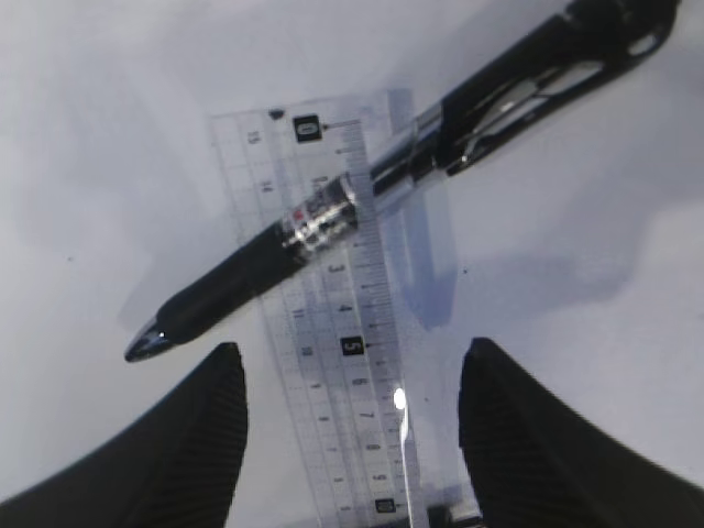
Q: A scan reads the image's pixels row by row starting from the bottom. Which does it reach first, the black pen @ (585,46) or the ruler @ (331,325)?
A: The ruler
Q: If someone blew on the black pen @ (585,46) from the side facing away from the middle of the photo, which way would it drift in the image, right or left?
A: Left
Q: Which side of the black pen @ (585,46) needs a block so the ruler @ (331,325) can't slide sideways into it, left or right, from the camera's view?
A: Left
